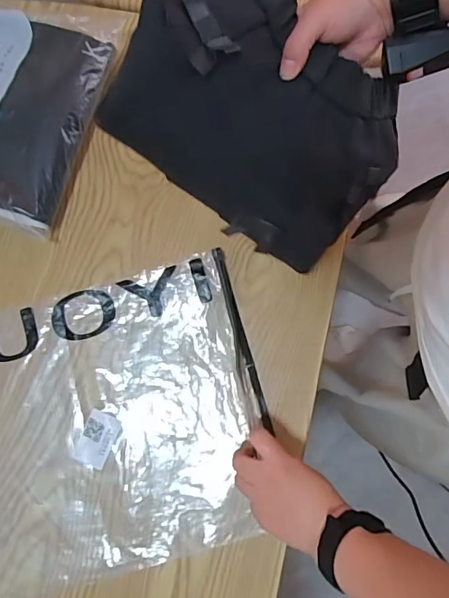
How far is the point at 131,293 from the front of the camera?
56.4 centimetres

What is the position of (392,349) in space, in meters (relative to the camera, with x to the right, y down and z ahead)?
(0.204, 0.059, 0.563)

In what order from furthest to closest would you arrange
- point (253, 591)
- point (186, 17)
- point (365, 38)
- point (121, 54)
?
point (121, 54), point (253, 591), point (365, 38), point (186, 17)

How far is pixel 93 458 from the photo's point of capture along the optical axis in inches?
21.30

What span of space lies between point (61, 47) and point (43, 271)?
0.281m

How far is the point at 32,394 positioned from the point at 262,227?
342mm

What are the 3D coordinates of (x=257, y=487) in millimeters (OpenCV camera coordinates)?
(33, 182, 463)

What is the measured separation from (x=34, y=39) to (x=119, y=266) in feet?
1.005

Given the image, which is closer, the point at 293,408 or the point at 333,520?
the point at 333,520

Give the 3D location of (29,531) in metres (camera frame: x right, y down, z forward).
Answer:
(-0.217, 0.258, 0.540)

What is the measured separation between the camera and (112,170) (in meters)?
0.593

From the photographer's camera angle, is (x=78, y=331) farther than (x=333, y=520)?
Yes

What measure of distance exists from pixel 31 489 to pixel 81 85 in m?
0.481

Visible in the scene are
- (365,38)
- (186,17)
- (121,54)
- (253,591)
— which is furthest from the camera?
(121,54)

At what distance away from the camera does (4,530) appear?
53.9 centimetres

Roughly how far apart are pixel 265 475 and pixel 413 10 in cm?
43.2

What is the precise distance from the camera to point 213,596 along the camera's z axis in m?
0.526

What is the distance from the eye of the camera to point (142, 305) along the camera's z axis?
22.20 inches

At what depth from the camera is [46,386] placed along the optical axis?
55.9 cm

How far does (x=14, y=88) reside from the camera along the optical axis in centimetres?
55.4

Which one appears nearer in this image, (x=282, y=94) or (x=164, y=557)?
(x=282, y=94)

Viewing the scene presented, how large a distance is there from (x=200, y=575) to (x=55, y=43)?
2.136 ft

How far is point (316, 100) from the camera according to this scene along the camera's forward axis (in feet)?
1.290
